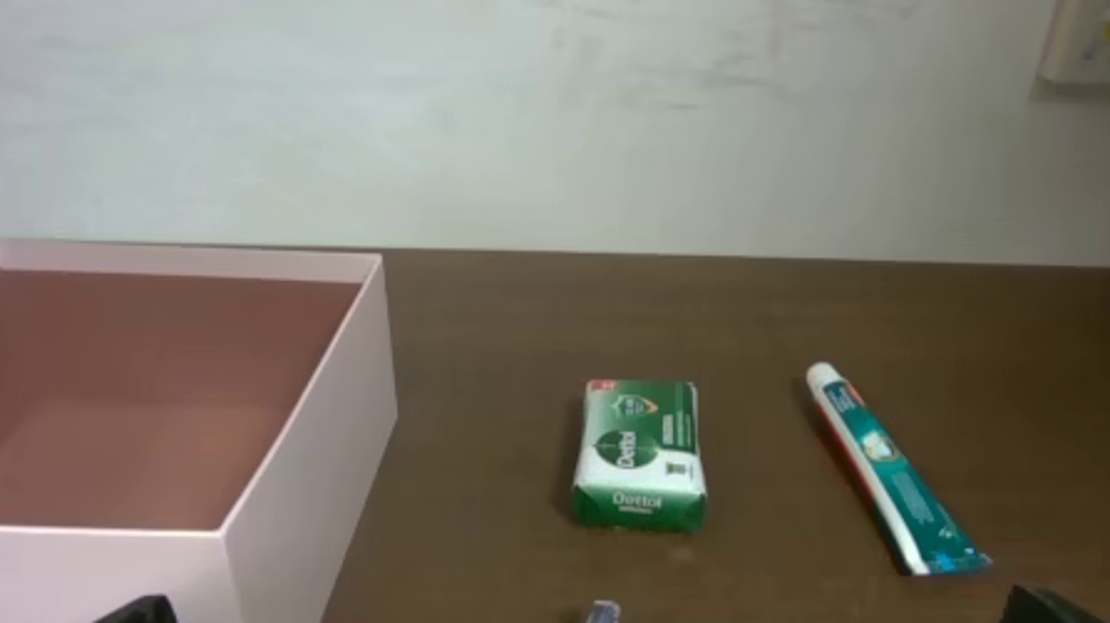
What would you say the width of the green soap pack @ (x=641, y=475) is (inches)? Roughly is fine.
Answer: The green soap pack @ (x=641, y=475): about 2 inches.
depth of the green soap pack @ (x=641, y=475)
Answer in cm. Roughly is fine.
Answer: Its depth is about 35 centimetres.
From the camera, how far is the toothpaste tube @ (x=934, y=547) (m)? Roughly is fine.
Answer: The camera is 0.34 metres from the toothpaste tube @ (x=934, y=547).
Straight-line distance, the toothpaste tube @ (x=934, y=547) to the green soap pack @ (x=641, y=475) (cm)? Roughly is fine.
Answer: ~13 centimetres
